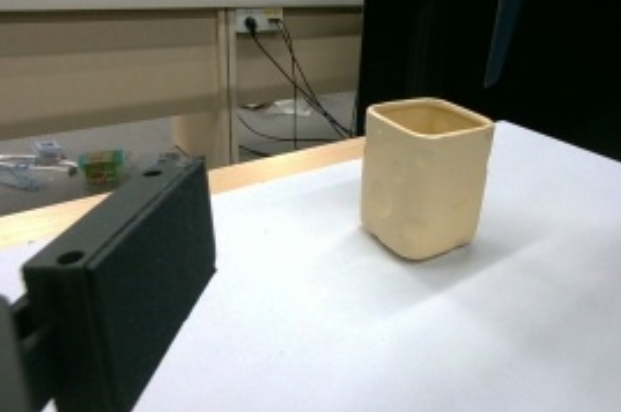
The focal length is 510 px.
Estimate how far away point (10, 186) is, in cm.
172.3
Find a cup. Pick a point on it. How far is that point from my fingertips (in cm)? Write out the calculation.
Where the fingertips would meet: at (427, 177), depth ≈ 11.4 cm
Cup: at (427, 137), depth ≈ 35.3 cm
Ahead = object depth − fingertip depth = 35.3 − 11.4 = 23.9 cm
Right of the fingertips ≈ 2.0 cm
Down from the fingertips ≈ -1.2 cm
Straight-line distance = √(ahead² + right² + down²) = √(23.9² + 2.0² + (-1.2)²) = 24.0 cm
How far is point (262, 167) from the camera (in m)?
0.575
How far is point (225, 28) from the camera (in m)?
1.615
